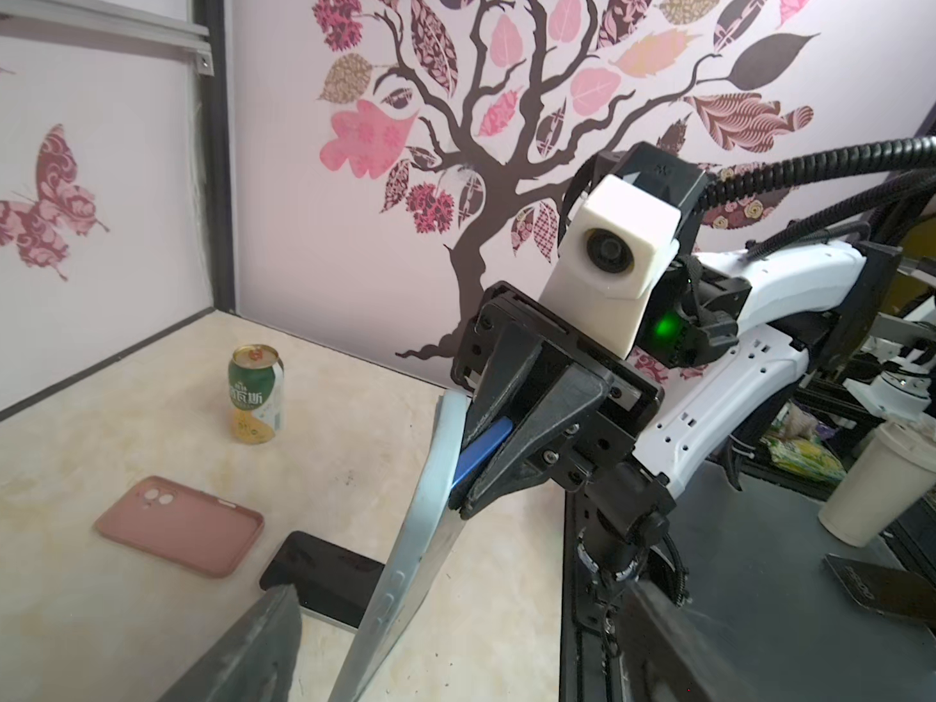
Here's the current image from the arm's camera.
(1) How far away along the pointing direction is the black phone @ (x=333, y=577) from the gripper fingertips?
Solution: about 247 millimetres
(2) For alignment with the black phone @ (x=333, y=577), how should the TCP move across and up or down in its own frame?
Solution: left 128 millimetres, down 299 millimetres
